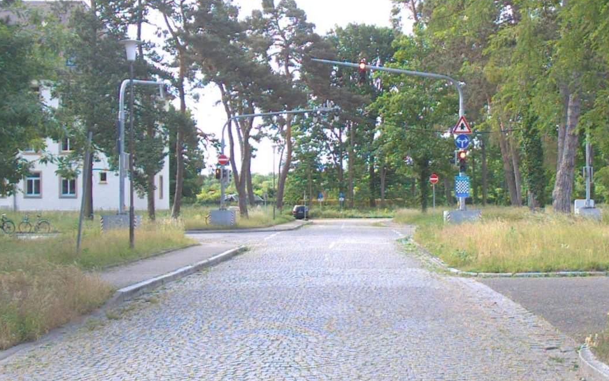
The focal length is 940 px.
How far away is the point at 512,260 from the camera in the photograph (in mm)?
20673

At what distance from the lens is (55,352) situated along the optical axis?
34.3ft

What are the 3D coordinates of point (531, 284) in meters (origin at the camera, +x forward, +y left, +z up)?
(16.98, -4.16, -1.64)

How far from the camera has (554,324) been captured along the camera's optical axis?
1204 cm

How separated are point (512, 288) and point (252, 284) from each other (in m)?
4.81

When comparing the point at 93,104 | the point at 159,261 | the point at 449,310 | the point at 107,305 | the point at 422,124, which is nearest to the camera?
the point at 449,310

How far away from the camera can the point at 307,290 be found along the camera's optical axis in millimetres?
16139

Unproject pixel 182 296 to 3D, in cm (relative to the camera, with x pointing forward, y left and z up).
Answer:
(1599, 205, -170)

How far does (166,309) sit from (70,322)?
5.41 feet

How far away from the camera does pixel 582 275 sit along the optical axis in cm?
1883

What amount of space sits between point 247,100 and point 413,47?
603 inches

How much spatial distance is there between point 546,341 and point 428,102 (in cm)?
5702

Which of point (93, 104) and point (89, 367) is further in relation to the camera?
point (93, 104)

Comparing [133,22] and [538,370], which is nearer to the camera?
[538,370]

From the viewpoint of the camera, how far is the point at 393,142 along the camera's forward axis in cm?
6997

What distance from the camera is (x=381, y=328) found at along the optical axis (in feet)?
37.0

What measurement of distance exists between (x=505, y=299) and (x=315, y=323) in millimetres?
4546

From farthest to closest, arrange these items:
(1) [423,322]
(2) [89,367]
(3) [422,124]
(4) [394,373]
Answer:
(3) [422,124], (1) [423,322], (2) [89,367], (4) [394,373]

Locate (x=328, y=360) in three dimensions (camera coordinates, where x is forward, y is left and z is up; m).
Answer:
(8.95, -0.23, -1.55)

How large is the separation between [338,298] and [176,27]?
44.0 metres

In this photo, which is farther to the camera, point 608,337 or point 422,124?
point 422,124

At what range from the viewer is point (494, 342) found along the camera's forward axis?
10.3 meters

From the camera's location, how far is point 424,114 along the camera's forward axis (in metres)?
70.4
